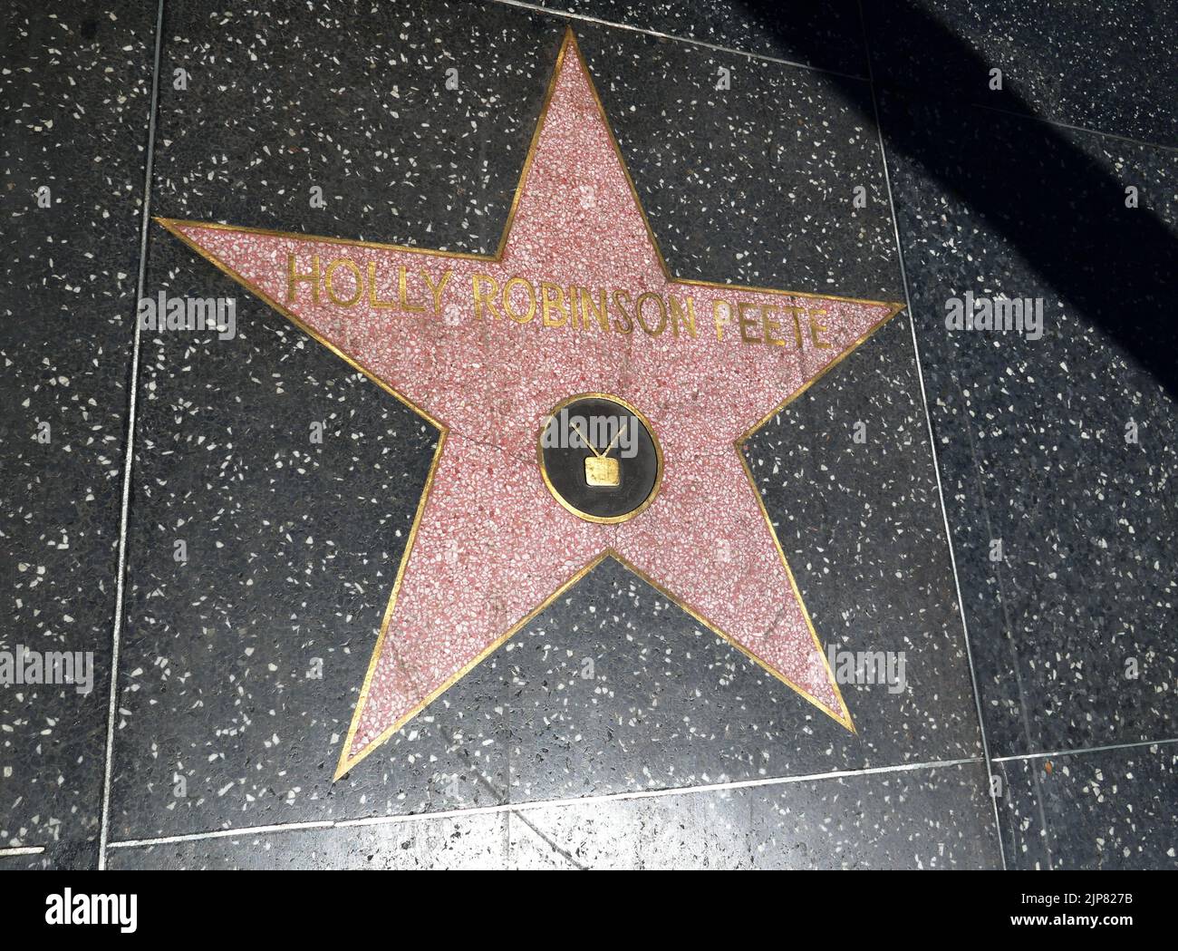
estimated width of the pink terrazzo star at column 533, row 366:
0.90 m
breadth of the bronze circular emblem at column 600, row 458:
0.15 m
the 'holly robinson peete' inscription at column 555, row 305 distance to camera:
1.49 m
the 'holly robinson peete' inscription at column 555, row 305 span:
0.62 m
